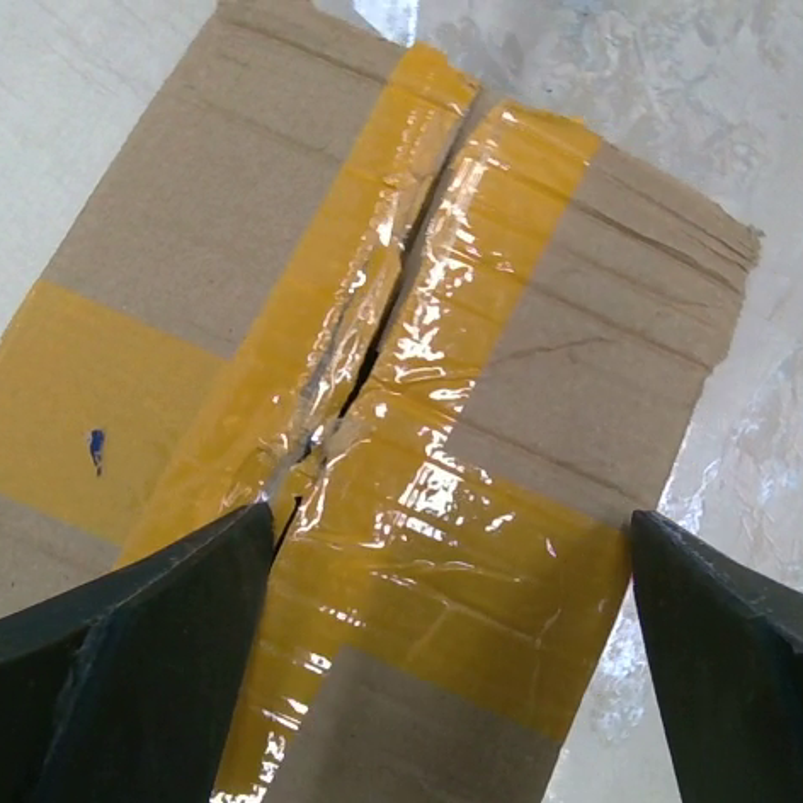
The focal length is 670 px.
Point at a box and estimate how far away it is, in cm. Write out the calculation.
Location: (363, 276)
Edges: (34, 289), (625, 581)
Span in the image = √((625 - 34)² + (581 - 289)²) = 659 px
True span ≈ 15.1 cm
Distance = focal length · true span / span in the image = 670 · 15.1 / 659 = 15.4 cm
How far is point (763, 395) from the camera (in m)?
0.36
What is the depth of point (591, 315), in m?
0.16
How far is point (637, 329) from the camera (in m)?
0.16
